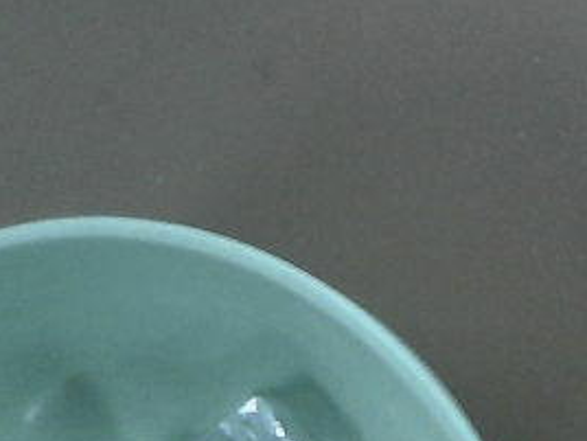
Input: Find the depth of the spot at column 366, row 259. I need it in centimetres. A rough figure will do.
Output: It's roughly 21 cm from the lens.
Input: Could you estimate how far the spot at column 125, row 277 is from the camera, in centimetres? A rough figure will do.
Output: About 19 cm from the camera.
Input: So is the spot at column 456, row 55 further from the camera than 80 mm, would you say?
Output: yes
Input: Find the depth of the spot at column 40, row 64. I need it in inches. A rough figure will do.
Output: Looks like 9 in.
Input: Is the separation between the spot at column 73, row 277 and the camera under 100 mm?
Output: no
